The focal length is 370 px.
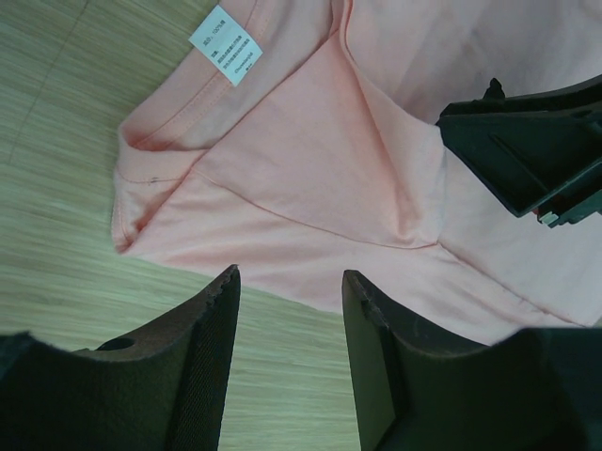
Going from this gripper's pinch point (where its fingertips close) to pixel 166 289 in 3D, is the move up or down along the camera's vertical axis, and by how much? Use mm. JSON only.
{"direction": "down", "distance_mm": 25}

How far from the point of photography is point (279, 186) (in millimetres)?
258

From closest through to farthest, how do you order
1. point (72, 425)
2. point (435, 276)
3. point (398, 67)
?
point (72, 425), point (398, 67), point (435, 276)

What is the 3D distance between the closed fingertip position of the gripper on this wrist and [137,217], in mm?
122

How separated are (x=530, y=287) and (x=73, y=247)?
469 mm

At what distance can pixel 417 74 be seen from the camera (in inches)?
10.37

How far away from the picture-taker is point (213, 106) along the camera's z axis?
0.718 feet

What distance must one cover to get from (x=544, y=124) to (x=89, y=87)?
252mm

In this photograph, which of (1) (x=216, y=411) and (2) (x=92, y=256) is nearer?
(1) (x=216, y=411)

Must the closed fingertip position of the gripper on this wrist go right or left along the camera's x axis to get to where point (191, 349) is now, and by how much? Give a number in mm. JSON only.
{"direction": "left", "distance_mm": 19}

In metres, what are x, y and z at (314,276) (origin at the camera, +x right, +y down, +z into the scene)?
(0.010, 0.040, 0.303)

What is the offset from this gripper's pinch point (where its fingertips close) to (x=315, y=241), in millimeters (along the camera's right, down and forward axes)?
(14, -8, 139)

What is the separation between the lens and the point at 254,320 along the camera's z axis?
0.978ft

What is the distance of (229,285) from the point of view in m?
0.12

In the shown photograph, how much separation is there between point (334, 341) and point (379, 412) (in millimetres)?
268

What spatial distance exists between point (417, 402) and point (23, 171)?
0.23 metres

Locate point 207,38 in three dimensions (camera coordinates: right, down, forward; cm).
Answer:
(-5.2, -10.3, 20.0)

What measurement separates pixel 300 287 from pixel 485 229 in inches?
7.79

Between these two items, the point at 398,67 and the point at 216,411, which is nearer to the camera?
the point at 216,411

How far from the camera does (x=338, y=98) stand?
0.25m

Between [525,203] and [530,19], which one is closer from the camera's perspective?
[525,203]

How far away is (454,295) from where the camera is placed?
0.39m

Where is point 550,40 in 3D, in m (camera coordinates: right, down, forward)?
(0.204, -0.153, 0.299)

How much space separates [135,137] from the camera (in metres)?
0.21

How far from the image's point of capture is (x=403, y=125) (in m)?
0.25

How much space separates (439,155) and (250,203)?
0.454 feet

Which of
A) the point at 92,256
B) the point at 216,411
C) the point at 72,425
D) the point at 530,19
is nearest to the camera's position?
the point at 72,425
